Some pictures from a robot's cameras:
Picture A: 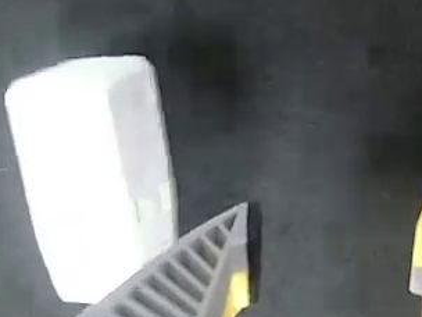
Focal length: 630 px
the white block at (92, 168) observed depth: 0.129 m
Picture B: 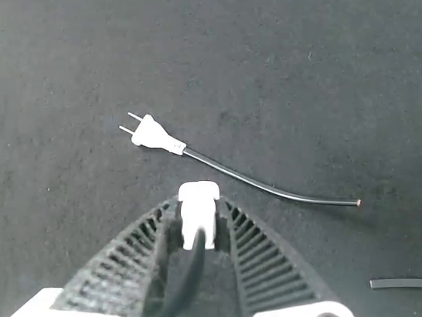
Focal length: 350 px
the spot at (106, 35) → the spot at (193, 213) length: 0.248 m
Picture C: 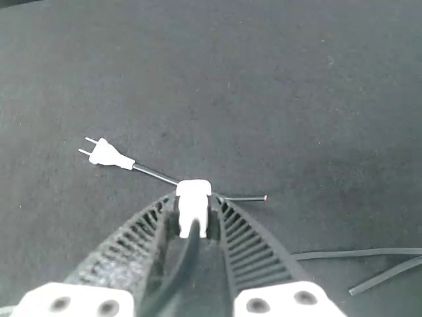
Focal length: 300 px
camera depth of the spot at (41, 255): 0.257 m
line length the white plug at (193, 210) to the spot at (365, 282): 0.162 m
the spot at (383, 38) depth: 0.276 m
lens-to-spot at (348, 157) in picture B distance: 0.236 m
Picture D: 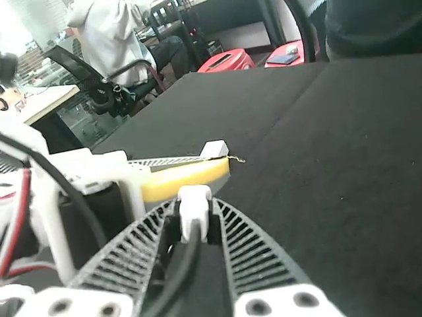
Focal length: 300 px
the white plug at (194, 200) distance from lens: 0.124 m
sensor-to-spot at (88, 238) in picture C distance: 0.256 m
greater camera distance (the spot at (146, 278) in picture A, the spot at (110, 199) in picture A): the spot at (110, 199) in picture A
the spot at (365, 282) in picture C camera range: 0.212 m
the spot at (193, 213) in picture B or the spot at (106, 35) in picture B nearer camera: the spot at (193, 213) in picture B
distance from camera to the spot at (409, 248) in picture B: 0.209 m
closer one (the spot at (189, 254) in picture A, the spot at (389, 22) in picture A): the spot at (189, 254) in picture A
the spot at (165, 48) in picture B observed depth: 0.298 m
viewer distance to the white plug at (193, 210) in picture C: 0.123 m
